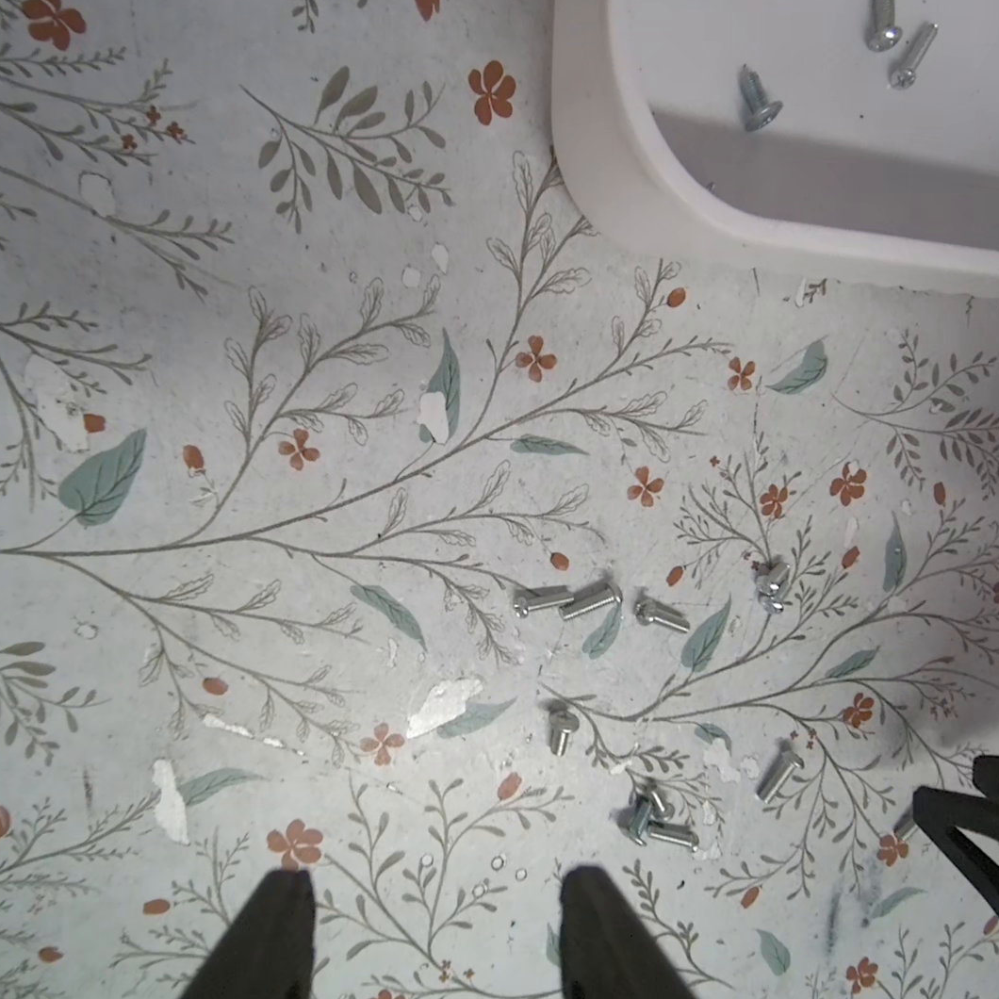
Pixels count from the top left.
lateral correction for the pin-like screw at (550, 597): Right 37 mm
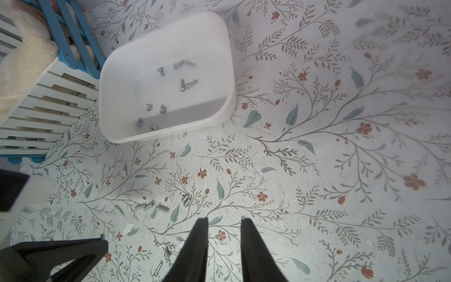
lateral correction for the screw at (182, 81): Left 82 mm
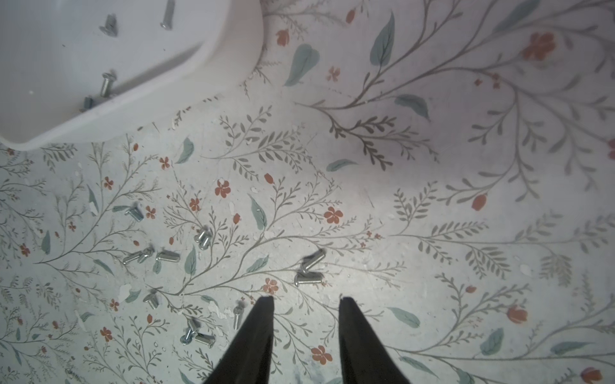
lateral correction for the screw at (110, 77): Left 197 mm
